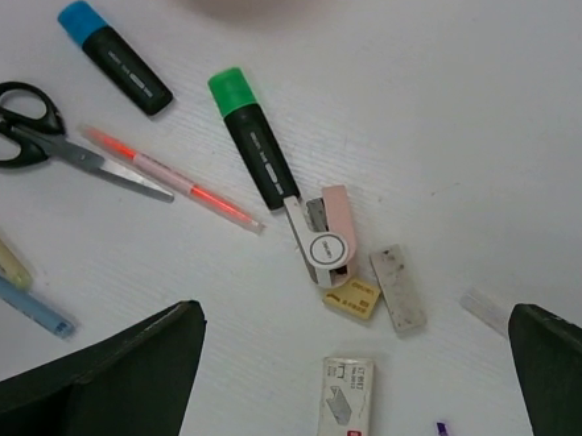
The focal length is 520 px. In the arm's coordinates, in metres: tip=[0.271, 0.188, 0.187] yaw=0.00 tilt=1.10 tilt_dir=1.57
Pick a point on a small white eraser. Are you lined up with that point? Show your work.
Small white eraser: pixel (347, 376)
Spot straight below the gripper: (361, 346)
Offset right in the image ≈ -0.008 m
Offset up in the image ≈ -0.018 m
Image right, in the arm's axes = (cos(yaw), sin(yaw)) = (cos(0.00), sin(0.00)) = (1.000, 0.000)
Image up, in the arm's axes = (-sin(yaw), cos(yaw)) = (0.000, 1.000)
Move = offset right * image right + offset up * image up = -0.008 * (1.000, 0.000) + (-0.018) * (0.000, 1.000) = (-0.008, -0.018) m
New position = tip + move = (0.271, 0.188) + (-0.008, -0.018) = (0.263, 0.170) m
Distance to move = sqrt((-0.008)^2 + (-0.018)^2) = 0.01970 m
Lined up (within 0.02 m)? 0.01970 < 0.02, so yes
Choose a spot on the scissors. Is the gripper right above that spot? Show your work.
Scissors: pixel (42, 141)
Spot straight below the gripper: (361, 346)
Offset right in the image ≈ -0.223 m
Offset up in the image ≈ 0.142 m
Image right, in the arm's axes = (cos(yaw), sin(yaw)) = (cos(0.00), sin(0.00)) = (1.000, 0.000)
Image up, in the arm's axes = (-sin(yaw), cos(yaw)) = (0.000, 1.000)
Move = offset right * image right + offset up * image up = -0.223 * (1.000, 0.000) + 0.142 * (0.000, 1.000) = (-0.223, 0.142) m
New position = tip + move = (0.271, 0.188) + (-0.223, 0.142) = (0.048, 0.330) m
Distance to move = sqrt((-0.223)^2 + 0.142^2) = 0.264 m
Lined up (within 0.02 m)? 0.264 >= 0.02, so no
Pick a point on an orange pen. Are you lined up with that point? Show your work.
Orange pen: pixel (148, 165)
Spot straight below the gripper: (361, 346)
Offset right in the image ≈ -0.145 m
Offset up in the image ≈ 0.122 m
Image right, in the arm's axes = (cos(yaw), sin(yaw)) = (cos(0.00), sin(0.00)) = (1.000, 0.000)
Image up, in the arm's axes = (-sin(yaw), cos(yaw)) = (0.000, 1.000)
Move = offset right * image right + offset up * image up = -0.145 * (1.000, 0.000) + 0.122 * (0.000, 1.000) = (-0.145, 0.122) m
New position = tip + move = (0.271, 0.188) + (-0.145, 0.122) = (0.126, 0.310) m
Distance to move = sqrt((-0.145)^2 + 0.122^2) = 0.189 m
Lined up (within 0.02 m)? 0.189 >= 0.02, so no
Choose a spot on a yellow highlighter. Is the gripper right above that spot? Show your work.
Yellow highlighter: pixel (19, 270)
Spot straight below the gripper: (361, 346)
Offset right in the image ≈ -0.225 m
Offset up in the image ≈ 0.049 m
Image right, in the arm's axes = (cos(yaw), sin(yaw)) = (cos(0.00), sin(0.00)) = (1.000, 0.000)
Image up, in the arm's axes = (-sin(yaw), cos(yaw)) = (0.000, 1.000)
Move = offset right * image right + offset up * image up = -0.225 * (1.000, 0.000) + 0.049 * (0.000, 1.000) = (-0.225, 0.049) m
New position = tip + move = (0.271, 0.188) + (-0.225, 0.049) = (0.046, 0.237) m
Distance to move = sqrt((-0.225)^2 + 0.049^2) = 0.230 m
Lined up (within 0.02 m)? 0.230 >= 0.02, so no
